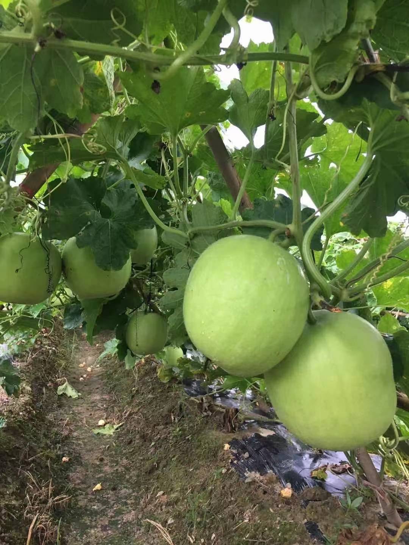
**Where along the depth axis is the large round melon at 245,303, counting from the camera? No need to be exact.**
0.79 m

**which one is more distant the green vine at 324,217 or point 185,108**
point 185,108

**Using depth, how far is point 235,315 from the thick vine stem at 293,157? No need to be exact.**
0.27 m

**what depth is the thick vine stem at 293,157 at
No need to be exact.**
0.90 m

